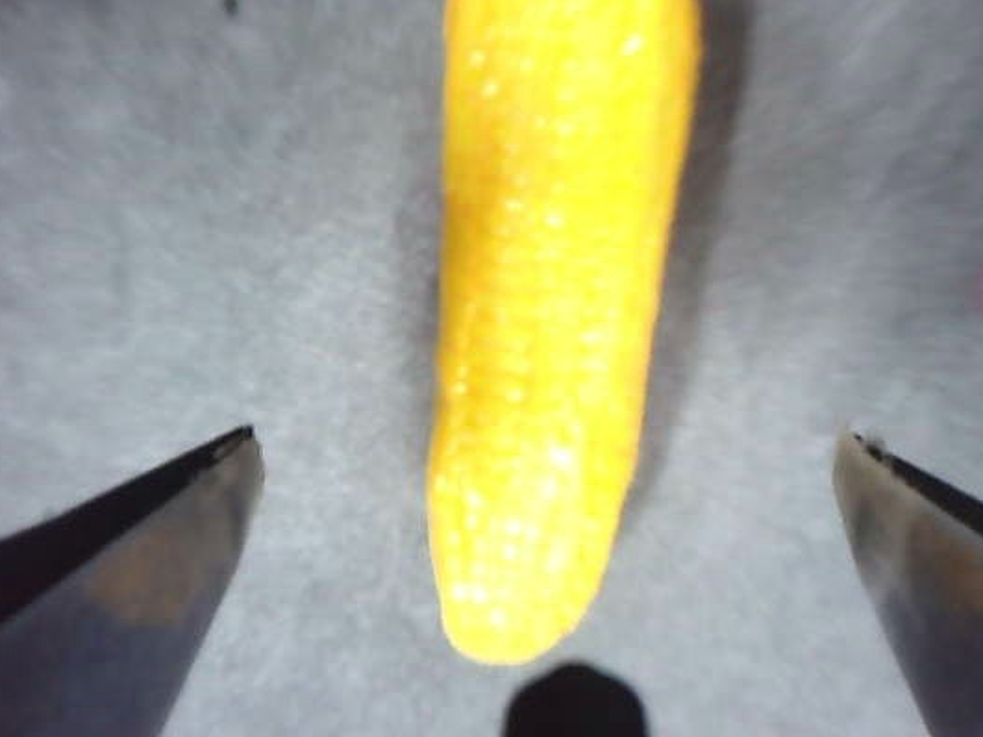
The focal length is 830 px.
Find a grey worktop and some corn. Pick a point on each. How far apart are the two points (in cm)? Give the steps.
Grey worktop: pixel (922, 145), depth ~ 16.1 cm
Corn: pixel (554, 265), depth ~ 13.9 cm
Gap across the image ~ 7.5 cm
Depth gap = 16.1 - 13.9 = 2.2 cm
Total distance = sqrt(gap across the image**2 + depth gap**2) = sqrt(7.5**2 + 2.2**2) = 7.8 cm
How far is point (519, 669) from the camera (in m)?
0.18
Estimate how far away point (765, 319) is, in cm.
16.8
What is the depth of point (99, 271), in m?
0.18
